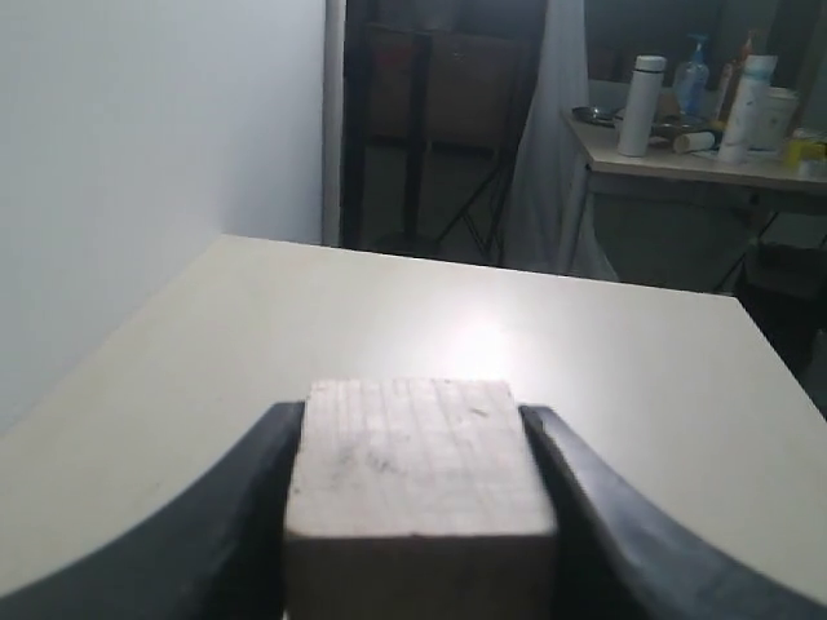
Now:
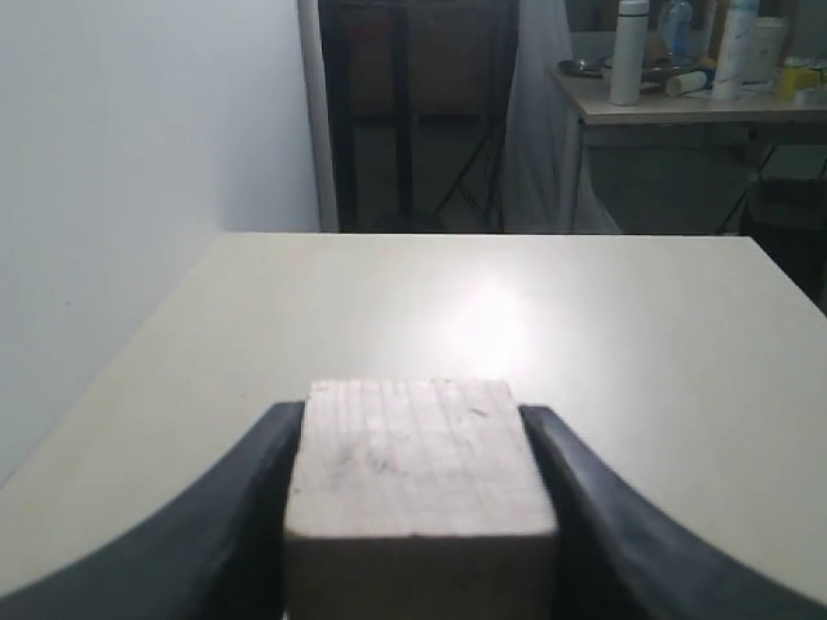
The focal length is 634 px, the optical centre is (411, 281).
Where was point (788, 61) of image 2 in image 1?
[798, 132]
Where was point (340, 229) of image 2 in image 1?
[341, 245]
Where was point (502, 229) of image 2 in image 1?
[500, 262]
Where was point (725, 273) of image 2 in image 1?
[710, 330]
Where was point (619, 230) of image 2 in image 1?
[616, 276]
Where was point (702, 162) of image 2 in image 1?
[704, 220]
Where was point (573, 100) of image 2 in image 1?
[582, 145]
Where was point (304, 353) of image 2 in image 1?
[289, 361]
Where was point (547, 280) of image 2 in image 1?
[535, 318]
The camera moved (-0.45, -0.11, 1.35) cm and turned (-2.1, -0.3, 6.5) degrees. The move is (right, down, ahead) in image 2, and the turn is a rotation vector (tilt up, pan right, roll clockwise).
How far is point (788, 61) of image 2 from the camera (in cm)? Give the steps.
Same point in image 1: (798, 132)
Lens distortion: small
With the camera's turn undone = (798, 132) rotated by (2.1, 0.3, -6.5) degrees = (786, 63)
Parallax in x = 786 − 788 = -2 px, too small to triangulate
Estimated depth ≈ 165.5 cm
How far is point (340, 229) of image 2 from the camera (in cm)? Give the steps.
Same point in image 1: (341, 245)
Lens distortion: small
With the camera's turn undone = (341, 245) rotated by (2.1, 0.3, -6.5) degrees = (339, 230)
Parallax in x = 339 − 340 = -1 px, too small to triangulate
Estimated depth ≈ 154.5 cm
